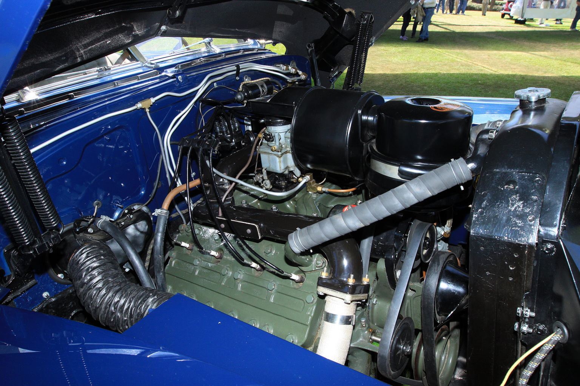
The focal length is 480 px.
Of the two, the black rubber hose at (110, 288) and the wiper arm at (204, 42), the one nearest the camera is the black rubber hose.
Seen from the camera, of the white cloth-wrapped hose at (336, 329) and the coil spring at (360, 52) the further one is the coil spring.
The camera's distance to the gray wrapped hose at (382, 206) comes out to 95 cm.
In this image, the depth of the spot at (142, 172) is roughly 132 cm.
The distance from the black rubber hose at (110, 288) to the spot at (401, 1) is 125 cm.
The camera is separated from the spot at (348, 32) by 167 cm.
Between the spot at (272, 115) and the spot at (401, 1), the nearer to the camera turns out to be the spot at (272, 115).
